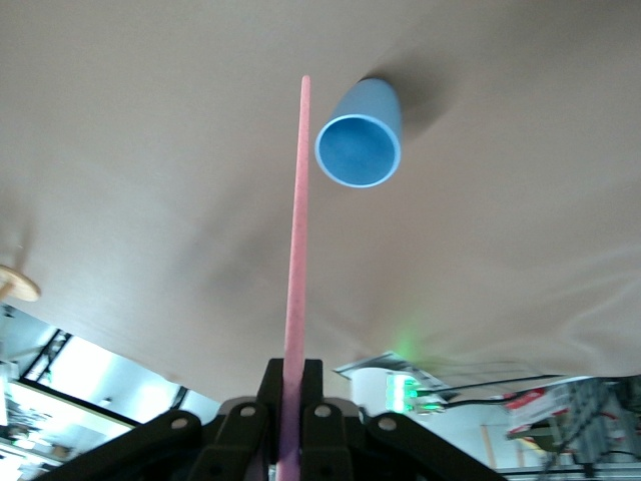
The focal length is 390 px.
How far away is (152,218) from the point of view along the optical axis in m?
0.664

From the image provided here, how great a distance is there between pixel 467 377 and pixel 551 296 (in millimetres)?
310

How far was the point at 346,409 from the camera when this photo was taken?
125mm

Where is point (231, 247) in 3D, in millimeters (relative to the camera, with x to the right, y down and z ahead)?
(-158, 9, 671)

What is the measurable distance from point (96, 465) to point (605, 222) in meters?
0.557

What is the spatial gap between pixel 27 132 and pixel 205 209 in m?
0.287

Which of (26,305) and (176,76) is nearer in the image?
(176,76)

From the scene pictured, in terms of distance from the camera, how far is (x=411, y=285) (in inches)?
25.11

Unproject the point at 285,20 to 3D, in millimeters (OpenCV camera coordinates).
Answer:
(-37, -222, 386)

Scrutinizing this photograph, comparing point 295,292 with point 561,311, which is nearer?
point 295,292

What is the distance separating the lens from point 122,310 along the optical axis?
3.115 feet

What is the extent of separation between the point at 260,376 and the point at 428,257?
0.671m

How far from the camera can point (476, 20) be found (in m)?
0.349

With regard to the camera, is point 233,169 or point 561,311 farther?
point 561,311

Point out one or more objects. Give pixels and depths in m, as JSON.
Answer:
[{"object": "chopstick", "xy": [296, 260], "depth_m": 0.170}]

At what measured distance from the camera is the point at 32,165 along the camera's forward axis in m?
0.632

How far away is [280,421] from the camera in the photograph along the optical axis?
0.129 m

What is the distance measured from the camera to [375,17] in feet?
1.201
